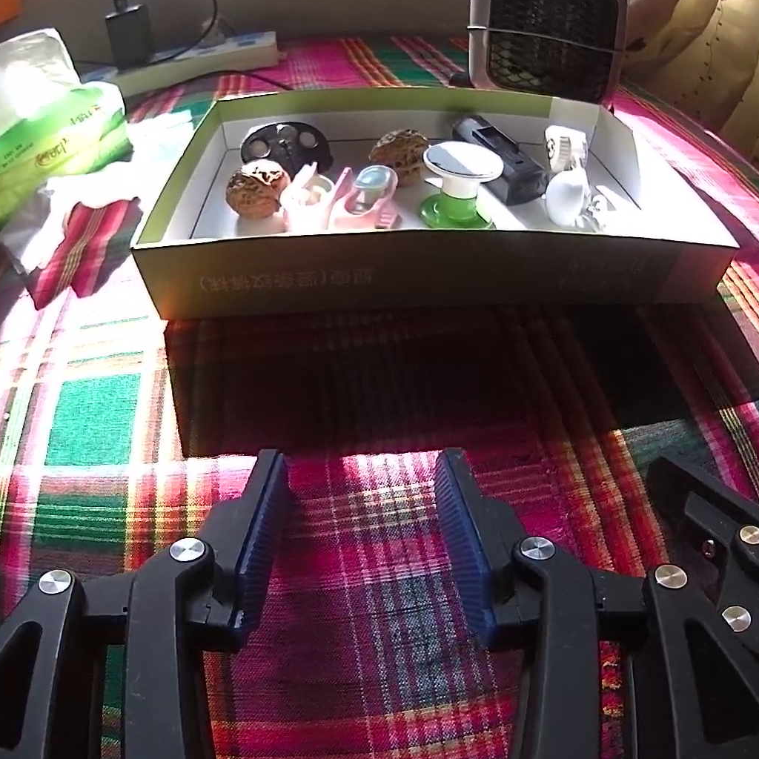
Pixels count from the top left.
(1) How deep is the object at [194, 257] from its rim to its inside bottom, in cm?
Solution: 4 cm
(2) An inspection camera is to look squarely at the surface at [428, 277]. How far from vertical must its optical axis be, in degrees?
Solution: 88 deg
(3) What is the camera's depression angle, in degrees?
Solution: 55 deg
